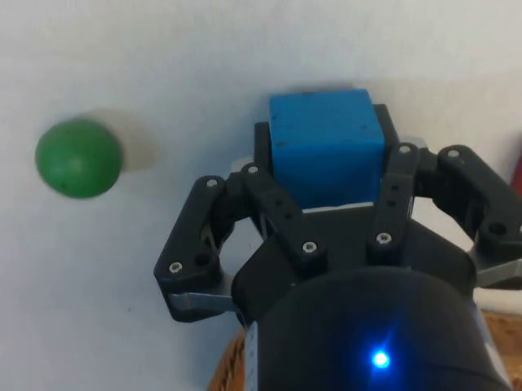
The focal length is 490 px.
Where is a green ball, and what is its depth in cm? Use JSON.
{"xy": [78, 158], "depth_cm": 25.3}
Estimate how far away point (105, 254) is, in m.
0.355
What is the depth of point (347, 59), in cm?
25.6
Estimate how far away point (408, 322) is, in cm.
10.7
